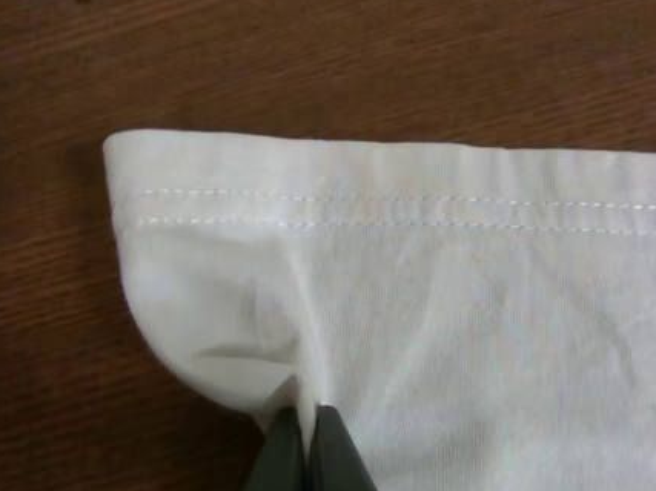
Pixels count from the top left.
The surface at (501,36) vs the surface at (137,243), which is nearer the lens?
a. the surface at (501,36) b. the surface at (137,243)
b. the surface at (137,243)

Is it more than 0.07 m from the camera to the surface at (602,255)?
a. No b. Yes
b. Yes

What distance separates the surface at (529,413) from the camera?
a. 0.108 m b. 0.076 m
a. 0.108 m

Measure the surface at (137,243) to the surface at (529,413), straight line.
a. 0.096 m b. 0.051 m
a. 0.096 m

what depth is the surface at (226,40) at
a. 0.068 m b. 0.139 m
b. 0.139 m

Report the depth value at the surface at (495,361).
a. 0.112 m b. 0.208 m
a. 0.112 m

how far away is the surface at (626,473) from the camera in this shot
a. 0.049 m b. 0.023 m c. 0.105 m
c. 0.105 m

